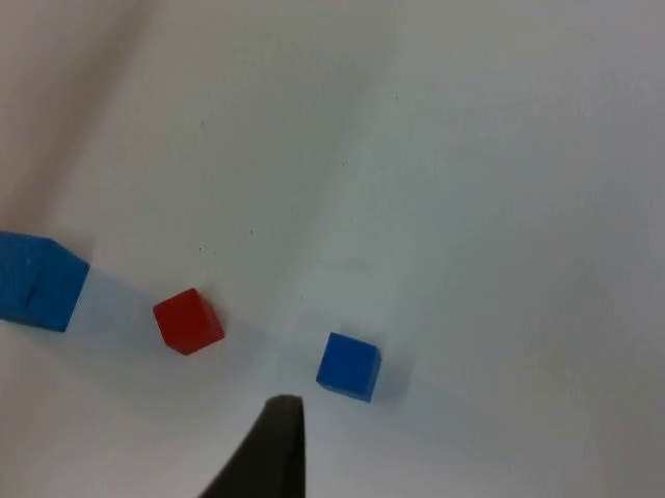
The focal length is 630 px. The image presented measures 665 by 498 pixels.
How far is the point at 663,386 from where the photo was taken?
0.349 metres

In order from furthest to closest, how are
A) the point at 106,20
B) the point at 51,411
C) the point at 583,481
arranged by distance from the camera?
1. the point at 106,20
2. the point at 51,411
3. the point at 583,481

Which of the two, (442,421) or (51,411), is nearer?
(442,421)

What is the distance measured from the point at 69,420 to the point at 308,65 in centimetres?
29.1

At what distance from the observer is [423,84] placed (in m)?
0.443

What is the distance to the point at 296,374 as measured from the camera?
15.05 inches

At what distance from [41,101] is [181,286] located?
0.200 m

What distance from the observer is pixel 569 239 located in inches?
15.25

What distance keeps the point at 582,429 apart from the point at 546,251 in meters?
0.105

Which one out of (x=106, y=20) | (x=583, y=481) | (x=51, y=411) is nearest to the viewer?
(x=583, y=481)

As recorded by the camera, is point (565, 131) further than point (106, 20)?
No

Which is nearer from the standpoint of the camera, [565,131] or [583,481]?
[583,481]

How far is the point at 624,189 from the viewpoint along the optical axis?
0.394m

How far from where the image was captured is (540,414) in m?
0.353

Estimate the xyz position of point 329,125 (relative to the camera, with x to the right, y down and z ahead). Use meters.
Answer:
(-0.001, -0.099, 0.443)

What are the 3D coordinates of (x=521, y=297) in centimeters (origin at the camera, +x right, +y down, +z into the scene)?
(11.3, 1.8, 37.9)

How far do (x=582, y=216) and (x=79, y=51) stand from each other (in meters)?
0.393

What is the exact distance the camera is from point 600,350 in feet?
1.184

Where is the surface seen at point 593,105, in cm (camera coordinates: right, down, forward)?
(17.2, -10.6, 41.8)

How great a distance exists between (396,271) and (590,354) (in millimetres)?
121

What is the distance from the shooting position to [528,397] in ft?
1.173

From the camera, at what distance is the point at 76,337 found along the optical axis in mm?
413

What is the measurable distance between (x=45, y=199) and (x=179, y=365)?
0.166 metres
